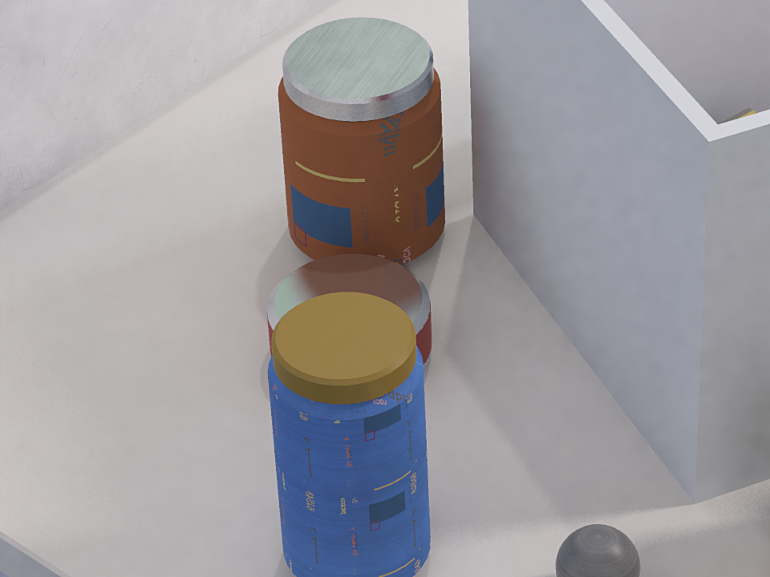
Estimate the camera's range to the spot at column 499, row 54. The distance from the camera to the spot at column 499, row 54 is 147 centimeters.
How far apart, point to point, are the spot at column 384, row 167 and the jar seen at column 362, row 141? The Euclidean distance from the spot at column 384, row 167 to the jar seen at column 362, row 141 measures 2 centimeters.
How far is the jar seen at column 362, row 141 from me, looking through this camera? The picture puts the jar seen at column 362, row 141 at a depth of 148 centimeters.
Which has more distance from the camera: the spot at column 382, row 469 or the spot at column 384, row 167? Comparing how far the spot at column 384, row 167 and the spot at column 382, row 469 are from the camera, the farther is the spot at column 384, row 167.
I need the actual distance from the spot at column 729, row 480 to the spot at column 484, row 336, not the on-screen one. Going straight from the spot at column 729, row 480 to the spot at column 484, row 336 covers 17 centimeters.
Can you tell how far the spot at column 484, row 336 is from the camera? The z-distance from the camera to the spot at column 484, row 336 is 149 centimeters.
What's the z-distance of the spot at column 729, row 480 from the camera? The range from the camera to the spot at column 729, row 480 is 139 centimeters.
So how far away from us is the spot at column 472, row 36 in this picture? Along the camera's viewing axis, the spot at column 472, row 36 is 150 centimeters out.
